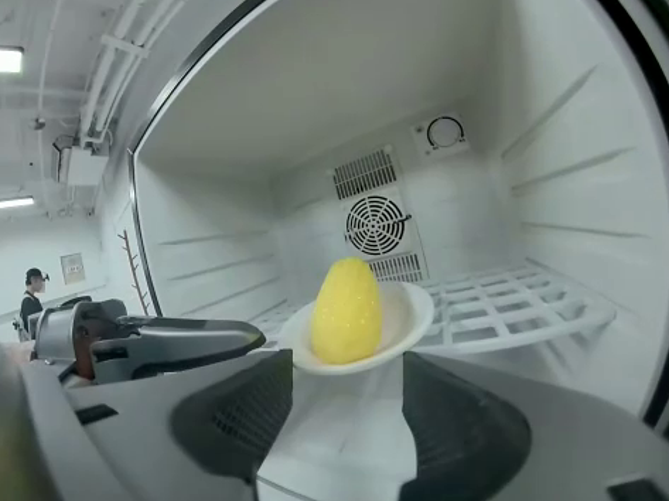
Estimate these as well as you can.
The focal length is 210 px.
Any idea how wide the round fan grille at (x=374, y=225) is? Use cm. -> Approximately 8 cm
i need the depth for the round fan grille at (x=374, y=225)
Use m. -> Approximately 0.28 m
